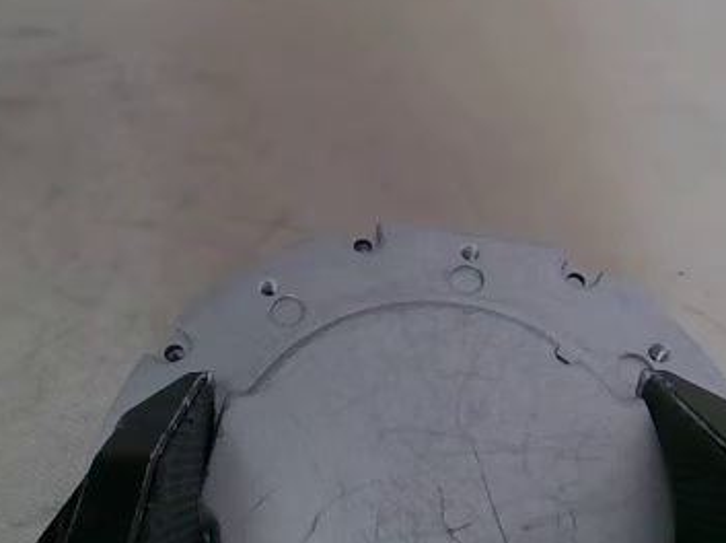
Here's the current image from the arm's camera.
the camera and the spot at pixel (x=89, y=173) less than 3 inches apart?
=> No.
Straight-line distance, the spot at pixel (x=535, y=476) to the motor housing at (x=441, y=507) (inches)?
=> 0.5 inches.
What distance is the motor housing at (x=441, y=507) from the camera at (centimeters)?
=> 9.1 centimeters.
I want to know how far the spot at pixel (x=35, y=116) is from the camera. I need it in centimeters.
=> 14.6 centimeters.
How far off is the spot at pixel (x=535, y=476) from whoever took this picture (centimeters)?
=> 9.4 centimeters.
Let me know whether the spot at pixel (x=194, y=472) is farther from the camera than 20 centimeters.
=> No.
